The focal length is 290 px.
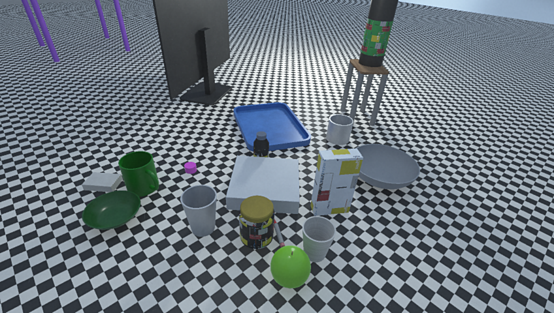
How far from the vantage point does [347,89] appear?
1.19 metres

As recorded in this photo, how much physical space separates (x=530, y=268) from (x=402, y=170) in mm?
367

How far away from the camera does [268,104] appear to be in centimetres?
122.6

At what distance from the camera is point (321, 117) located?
119.5 cm

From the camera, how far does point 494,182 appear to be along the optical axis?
0.89 meters

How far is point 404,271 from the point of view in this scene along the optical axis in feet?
2.05

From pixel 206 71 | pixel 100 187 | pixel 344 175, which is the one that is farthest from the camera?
pixel 206 71

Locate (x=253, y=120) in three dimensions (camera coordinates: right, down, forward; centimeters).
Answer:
(-9.4, -14.2, 114.3)

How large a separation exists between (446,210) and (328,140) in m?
0.42

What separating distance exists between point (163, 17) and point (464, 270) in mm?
1083

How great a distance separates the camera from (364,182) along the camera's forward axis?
0.86 metres

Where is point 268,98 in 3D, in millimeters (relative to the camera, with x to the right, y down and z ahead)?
(-40, -267, 1330)

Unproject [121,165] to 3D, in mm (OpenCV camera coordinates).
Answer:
(-403, 23, 754)

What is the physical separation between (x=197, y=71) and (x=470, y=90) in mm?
1372

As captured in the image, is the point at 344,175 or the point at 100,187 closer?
the point at 344,175

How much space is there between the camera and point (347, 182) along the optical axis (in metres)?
0.69

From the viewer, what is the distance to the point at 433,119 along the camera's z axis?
4.043 feet

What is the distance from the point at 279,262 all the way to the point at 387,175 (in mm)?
498

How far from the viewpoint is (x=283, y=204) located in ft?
2.39

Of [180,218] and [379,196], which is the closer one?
[180,218]

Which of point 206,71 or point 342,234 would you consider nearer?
point 342,234

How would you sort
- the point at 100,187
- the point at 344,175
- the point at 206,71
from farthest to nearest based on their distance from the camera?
the point at 206,71, the point at 100,187, the point at 344,175

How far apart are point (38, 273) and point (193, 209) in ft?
1.08
